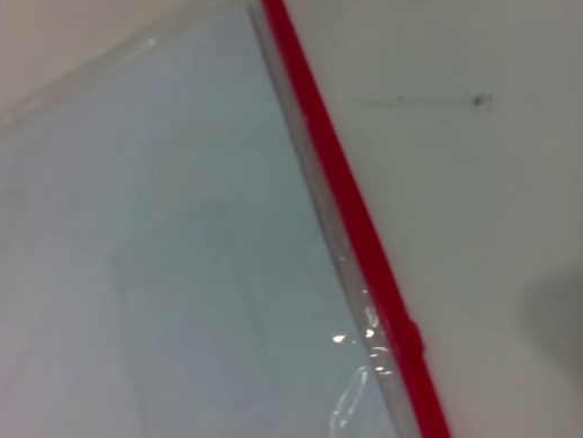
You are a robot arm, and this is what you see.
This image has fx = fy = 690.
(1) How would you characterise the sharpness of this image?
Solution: Soft and somewhat blurry
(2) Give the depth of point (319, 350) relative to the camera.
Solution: roughly 25.9 cm
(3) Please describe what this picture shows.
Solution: The picture shows part of a clear plastic sleeve with a red strip along its edge and a pale sheet inside, resting on a plain whitish surface that bears a dark smudge.
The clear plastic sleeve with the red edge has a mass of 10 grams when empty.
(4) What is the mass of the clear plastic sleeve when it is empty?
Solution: The empty plastic sleeve has a mass of 10 grams.
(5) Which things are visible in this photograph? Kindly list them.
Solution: Clear plastic sleeve, red strip, pale sheet, whitish surface, dark mark
